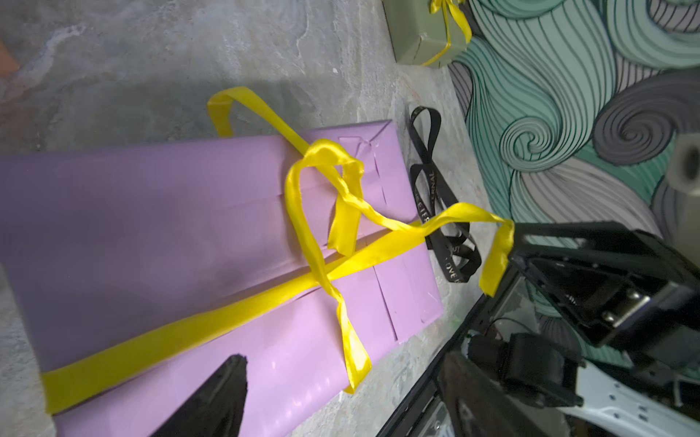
The lateral shift required before the jaws line up with the purple box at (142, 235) is 9.6 cm left.
The horizontal and vertical correction to target the shiny yellow ribbon at (74, 383) is 10.5 cm left and 0.6 cm down.
In the gripper's own frame, the purple box's up/down displacement from the approach line is 3.1 cm up.
The approach depth from the fingertips to the purple box is about 3.9 cm.
